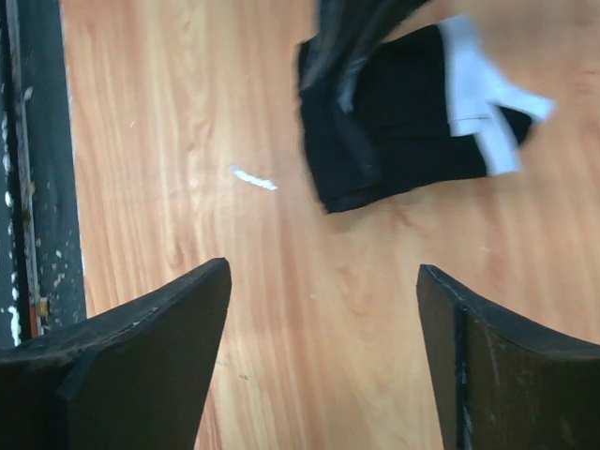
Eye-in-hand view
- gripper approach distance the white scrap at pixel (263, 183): 10.7 cm.
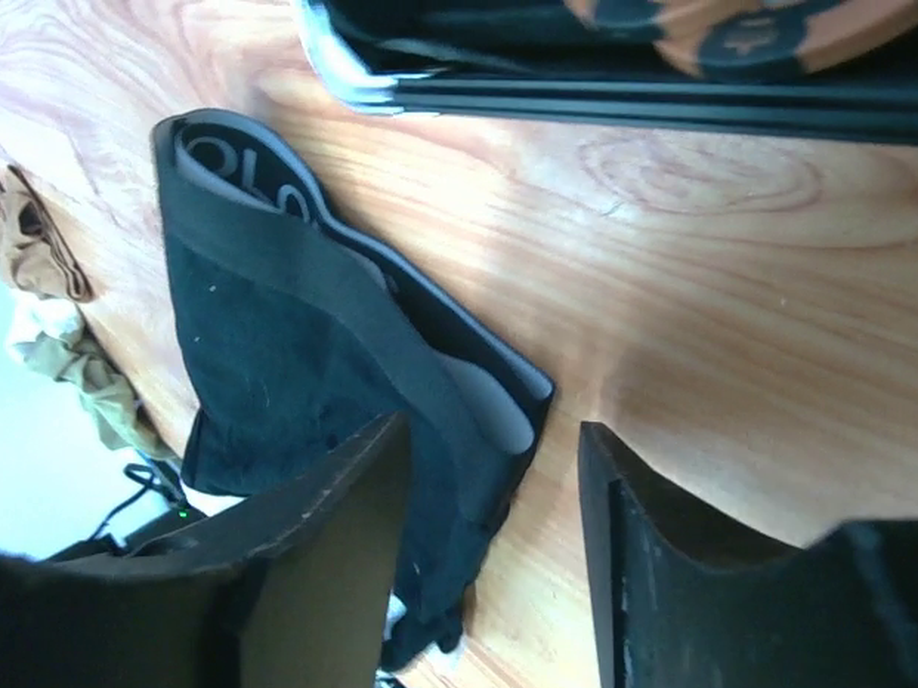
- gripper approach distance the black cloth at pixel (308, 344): 5.6 cm.
